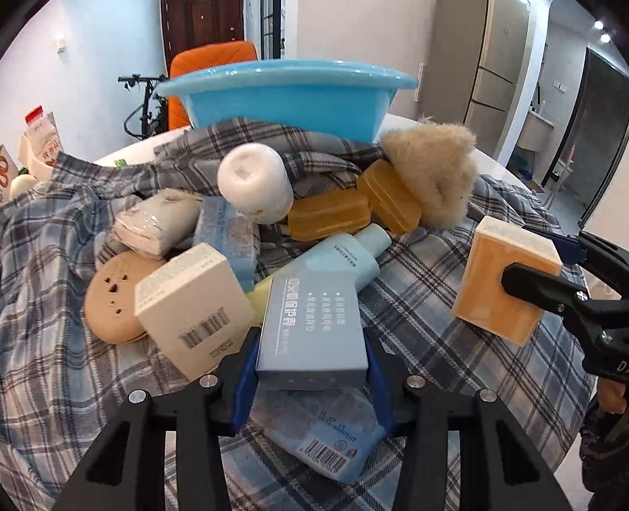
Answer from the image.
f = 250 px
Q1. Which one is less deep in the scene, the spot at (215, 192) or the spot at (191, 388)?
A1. spot at (191, 388)

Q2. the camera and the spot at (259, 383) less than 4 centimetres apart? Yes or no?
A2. No

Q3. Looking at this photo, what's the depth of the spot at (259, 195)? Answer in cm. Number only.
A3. 12.9

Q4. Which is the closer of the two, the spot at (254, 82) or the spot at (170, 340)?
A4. spot at (170, 340)

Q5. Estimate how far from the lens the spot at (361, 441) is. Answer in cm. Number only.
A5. 9.2

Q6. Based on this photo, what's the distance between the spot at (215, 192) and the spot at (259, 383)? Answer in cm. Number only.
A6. 16.4

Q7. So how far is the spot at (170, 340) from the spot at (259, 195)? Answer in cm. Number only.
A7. 8.6

